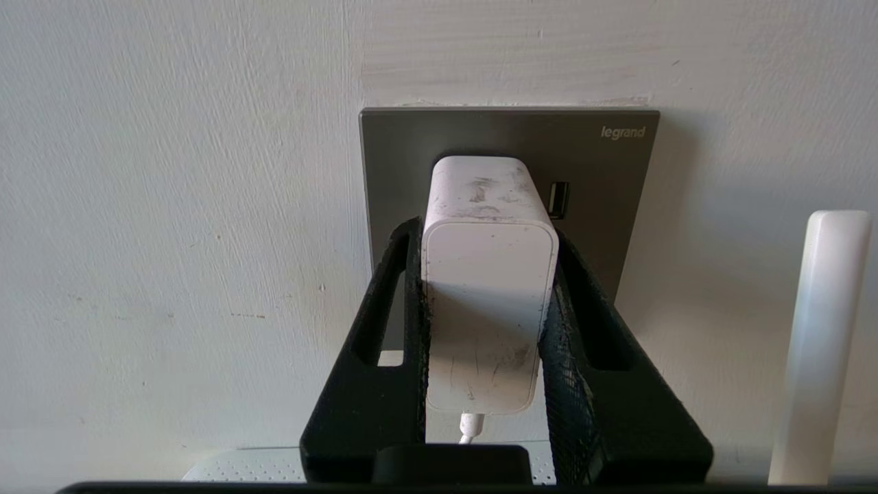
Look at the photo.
farther from lens, the white adapter or the dark grey wall socket - the dark grey wall socket
the white adapter width estimate - 28 millimetres
the white adapter end-to-end length - 71 millimetres
3D distance between the white adapter and the dark grey wall socket - 68 millimetres
